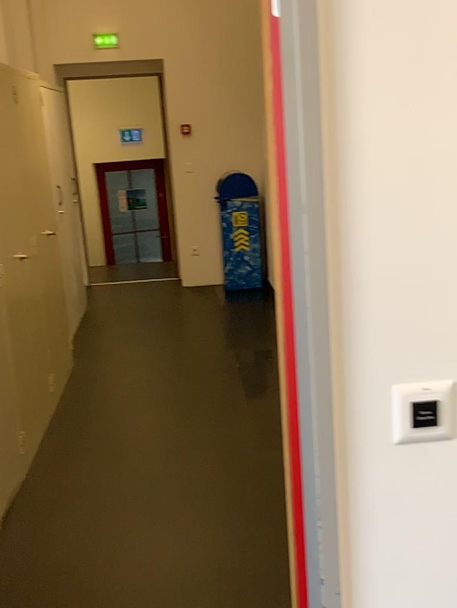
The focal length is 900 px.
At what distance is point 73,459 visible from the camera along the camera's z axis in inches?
173

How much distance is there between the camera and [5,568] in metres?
3.30

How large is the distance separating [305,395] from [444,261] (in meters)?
0.34

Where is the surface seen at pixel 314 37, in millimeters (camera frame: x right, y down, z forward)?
(110, -338, 1168)

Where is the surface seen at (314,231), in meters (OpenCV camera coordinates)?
(0.12, -0.10, 1.23)

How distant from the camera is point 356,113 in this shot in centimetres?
120

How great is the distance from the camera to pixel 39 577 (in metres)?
3.22

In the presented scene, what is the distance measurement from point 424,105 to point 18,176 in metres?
3.92

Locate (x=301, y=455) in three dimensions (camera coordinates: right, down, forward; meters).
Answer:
(0.12, 0.25, 1.49)

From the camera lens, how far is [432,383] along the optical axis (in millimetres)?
1280

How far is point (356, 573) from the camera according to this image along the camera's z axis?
4.39 ft

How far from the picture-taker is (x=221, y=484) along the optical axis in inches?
156

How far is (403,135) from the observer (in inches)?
47.7

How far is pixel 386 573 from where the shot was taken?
4.39 feet
